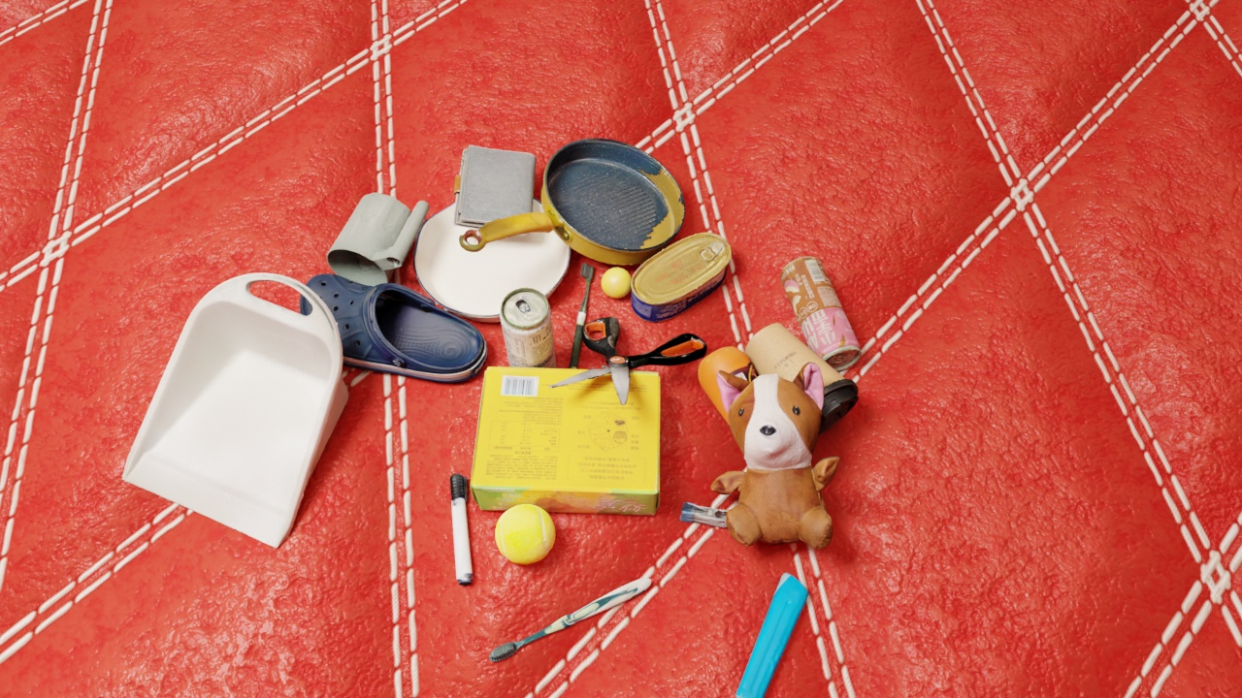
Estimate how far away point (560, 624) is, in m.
0.948
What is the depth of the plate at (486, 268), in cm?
118.0
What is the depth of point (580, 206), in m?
1.103
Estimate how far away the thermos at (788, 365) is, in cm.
106.9
